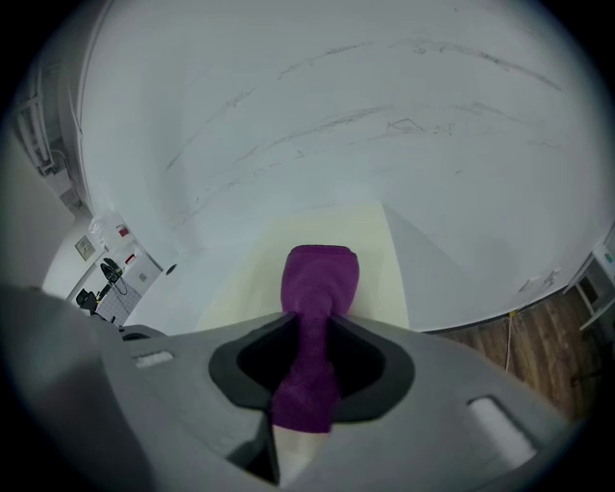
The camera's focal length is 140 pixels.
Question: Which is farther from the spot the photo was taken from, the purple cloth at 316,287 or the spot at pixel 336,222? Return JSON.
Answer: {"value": "spot at pixel 336,222"}

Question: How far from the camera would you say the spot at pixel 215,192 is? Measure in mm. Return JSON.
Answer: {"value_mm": 331}

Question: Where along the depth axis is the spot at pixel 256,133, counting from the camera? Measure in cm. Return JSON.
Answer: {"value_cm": 22.3}

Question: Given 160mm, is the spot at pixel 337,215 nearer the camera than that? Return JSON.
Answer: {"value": false}

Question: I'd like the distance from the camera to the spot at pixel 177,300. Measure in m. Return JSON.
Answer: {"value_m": 0.335}

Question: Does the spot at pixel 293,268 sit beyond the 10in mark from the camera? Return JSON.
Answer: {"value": false}

